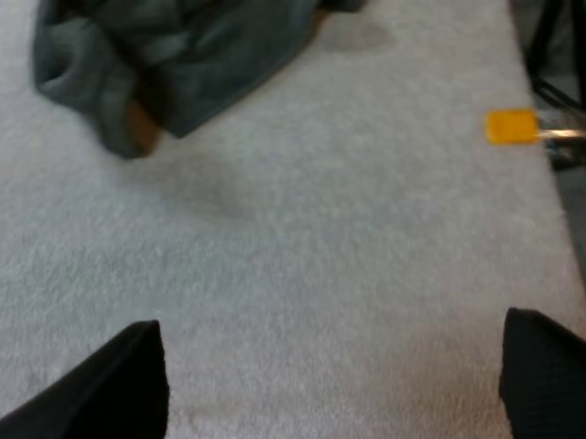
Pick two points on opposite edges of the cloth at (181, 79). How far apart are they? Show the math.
Real size ≈ 17.2 cm
Edge pixels: (35, 79), (265, 79)
Size in pixels = 265 - 35 = 230 px
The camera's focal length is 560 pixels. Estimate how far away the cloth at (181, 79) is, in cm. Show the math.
Depth = focal length × real size / size in pixels = 560 × 17.2 / 230 = 41.9 cm
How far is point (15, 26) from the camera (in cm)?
51.1
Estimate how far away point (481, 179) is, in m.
0.393
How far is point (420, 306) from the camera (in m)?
0.361
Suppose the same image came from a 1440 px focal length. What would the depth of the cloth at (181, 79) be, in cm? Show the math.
Depth = focal length × real size / size in pixels = 1440 × 17.2 / 230 = 107.7 cm
